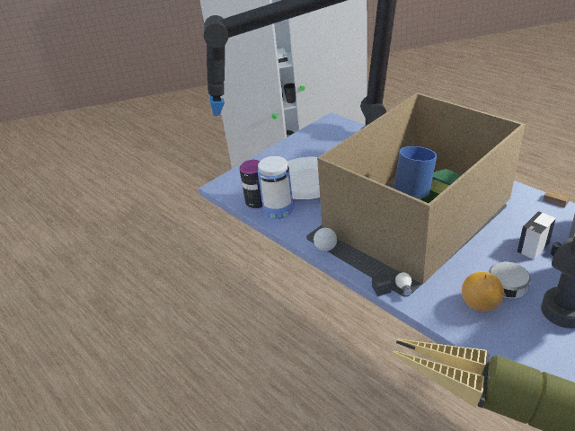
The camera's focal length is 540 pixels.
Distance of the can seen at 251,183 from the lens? 1.43 meters
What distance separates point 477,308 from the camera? 1.11 meters
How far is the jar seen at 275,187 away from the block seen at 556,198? 0.71 meters
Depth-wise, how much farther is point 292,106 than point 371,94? 1.13 meters
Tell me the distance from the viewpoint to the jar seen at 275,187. 1.37 meters
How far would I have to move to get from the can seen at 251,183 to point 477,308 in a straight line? 0.65 meters
